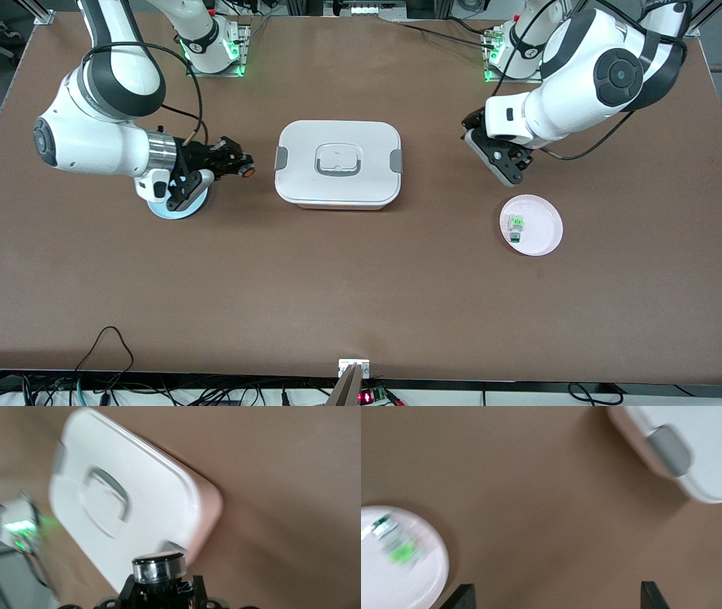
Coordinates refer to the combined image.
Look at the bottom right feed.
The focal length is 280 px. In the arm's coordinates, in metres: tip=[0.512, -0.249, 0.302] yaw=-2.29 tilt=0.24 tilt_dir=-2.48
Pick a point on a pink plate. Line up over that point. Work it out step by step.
Pink plate: pixel (372, 594)
Spot straight below the gripper: (526, 496)
Gap right in the image ≈ -0.239 m
Gap up in the image ≈ -0.135 m
Image right, in the arm's axes = (cos(yaw), sin(yaw)) = (cos(-2.29), sin(-2.29)) = (-0.659, -0.752)
Image up, in the arm's axes = (-sin(yaw), cos(yaw)) = (0.752, -0.659)
Move = gap right × image right + gap up × image up = -0.239 × (-0.659, -0.752) + (-0.135) × (0.752, -0.659) = (0.056, 0.269) m
Target = tip + move = (0.512, -0.249) + (0.056, 0.269) = (0.568, 0.020) m
Length of the move = √(0.056² + 0.269²) = 0.275 m
Lined up already (within 0.02 m)? 0.275 ≥ 0.02, so no
